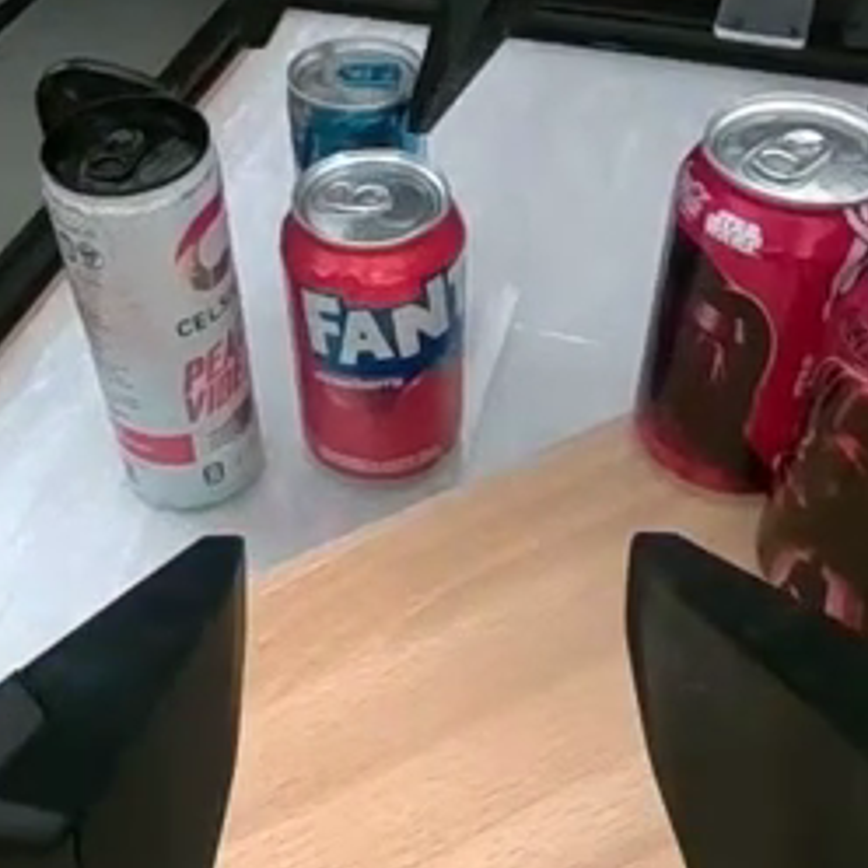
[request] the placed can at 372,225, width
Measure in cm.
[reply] 6.0 centimetres.
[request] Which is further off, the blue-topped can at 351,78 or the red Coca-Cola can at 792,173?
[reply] The blue-topped can.
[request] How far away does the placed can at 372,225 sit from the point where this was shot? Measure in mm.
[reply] 379 millimetres.
